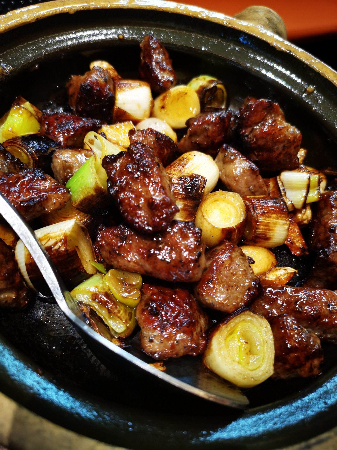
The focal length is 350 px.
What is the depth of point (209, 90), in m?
0.252
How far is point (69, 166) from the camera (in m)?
0.181
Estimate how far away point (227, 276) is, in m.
0.160
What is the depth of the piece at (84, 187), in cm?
20.2
